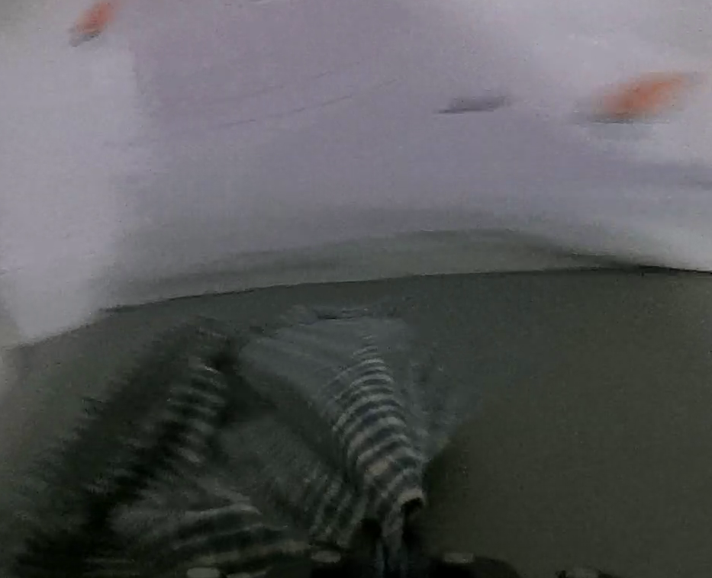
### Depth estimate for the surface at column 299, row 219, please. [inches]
20.6 inches.

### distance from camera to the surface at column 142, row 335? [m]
Roughly 0.510 meters from the viewpoint.

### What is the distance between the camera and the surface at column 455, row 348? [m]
Close to 0.364 meters.

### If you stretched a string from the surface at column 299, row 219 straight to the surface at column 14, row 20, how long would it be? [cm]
~38.8 centimeters

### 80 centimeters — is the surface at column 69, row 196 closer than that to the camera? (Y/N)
Y

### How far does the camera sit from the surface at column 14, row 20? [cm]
Somewhere near 47.5 centimeters.

